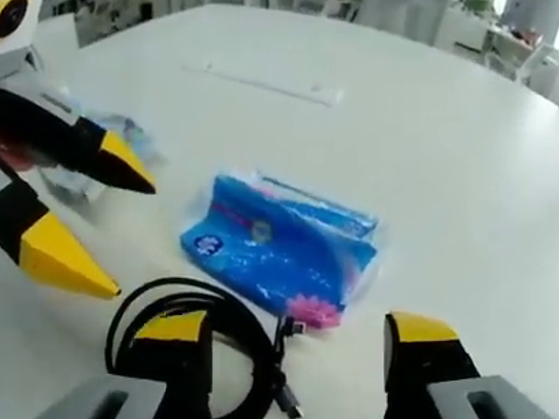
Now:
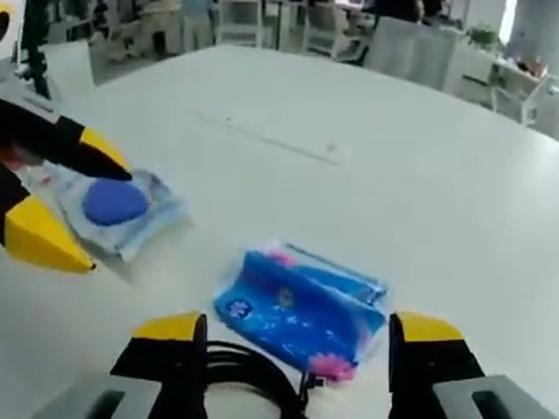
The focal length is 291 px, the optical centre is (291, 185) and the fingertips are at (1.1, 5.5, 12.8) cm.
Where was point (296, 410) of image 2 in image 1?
[271, 363]
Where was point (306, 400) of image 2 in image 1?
[282, 351]
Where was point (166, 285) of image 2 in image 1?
[131, 222]
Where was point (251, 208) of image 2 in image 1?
[227, 143]
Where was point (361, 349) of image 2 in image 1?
[348, 290]
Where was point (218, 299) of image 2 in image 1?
[185, 234]
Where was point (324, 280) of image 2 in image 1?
[305, 212]
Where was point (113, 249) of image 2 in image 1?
[79, 191]
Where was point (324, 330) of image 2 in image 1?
[305, 269]
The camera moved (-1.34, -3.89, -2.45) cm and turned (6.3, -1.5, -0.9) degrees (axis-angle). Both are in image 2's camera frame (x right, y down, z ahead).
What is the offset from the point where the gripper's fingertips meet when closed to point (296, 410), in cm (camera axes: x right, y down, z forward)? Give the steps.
Match in image 1: (271, 363)
Lens distortion: too large to triangulate
Depth ≈ 15.6 cm
Right of the camera ≈ 0.3 cm
Down from the camera ≈ 15.5 cm
From the fingertips = (right, down, depth) - fingertips = (0.3, 15.5, 15.6) - (1.1, 5.5, 12.8) = (-0.8, 10.0, 2.8) cm
Would the fingertips close on that exact spot? no
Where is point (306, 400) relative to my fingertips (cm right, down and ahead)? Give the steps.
Match in image 1: (282, 351)
Lens distortion: too large to triangulate
Depth ≈ 16.3 cm
Right of the camera ≈ 1.0 cm
Down from the camera ≈ 15.2 cm
From the fingertips = (right, down, depth) - fingertips = (1.0, 15.2, 16.3) - (1.1, 5.5, 12.8) = (-0.1, 9.7, 3.5) cm
Would the fingertips close on that exact spot? no
